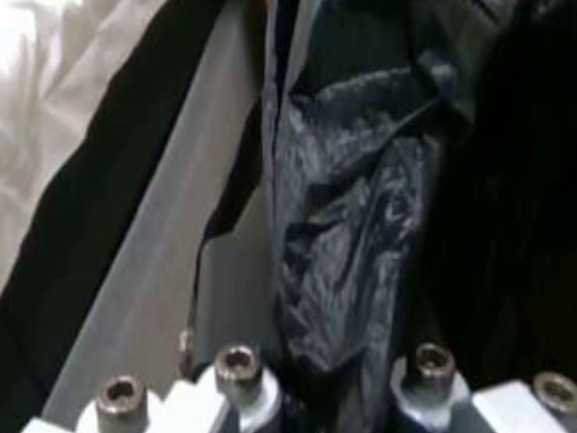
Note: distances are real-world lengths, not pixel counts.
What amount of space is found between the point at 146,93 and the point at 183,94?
5.08 inches

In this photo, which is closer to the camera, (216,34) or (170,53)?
(170,53)

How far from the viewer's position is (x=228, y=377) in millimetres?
94

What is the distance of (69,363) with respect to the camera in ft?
1.677

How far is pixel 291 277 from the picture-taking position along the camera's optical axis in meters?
0.103

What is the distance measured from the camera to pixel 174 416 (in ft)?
0.278

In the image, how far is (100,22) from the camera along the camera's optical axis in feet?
1.710

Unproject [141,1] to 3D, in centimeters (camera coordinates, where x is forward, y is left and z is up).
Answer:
(61.1, 15.7, 17.0)

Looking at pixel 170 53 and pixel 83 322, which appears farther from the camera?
pixel 170 53

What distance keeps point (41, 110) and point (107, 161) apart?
0.612 ft

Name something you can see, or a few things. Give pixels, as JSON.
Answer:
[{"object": "bag", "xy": [388, 98]}]

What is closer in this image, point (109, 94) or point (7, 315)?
point (7, 315)

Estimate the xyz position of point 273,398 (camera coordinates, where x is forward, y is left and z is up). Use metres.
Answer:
(0.095, 0.003, -0.022)

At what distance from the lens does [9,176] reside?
1.226 ft

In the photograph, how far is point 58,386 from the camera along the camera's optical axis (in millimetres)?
492

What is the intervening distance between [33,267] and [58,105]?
0.349 ft

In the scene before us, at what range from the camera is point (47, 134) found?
43.0cm

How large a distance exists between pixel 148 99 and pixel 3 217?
1.221ft
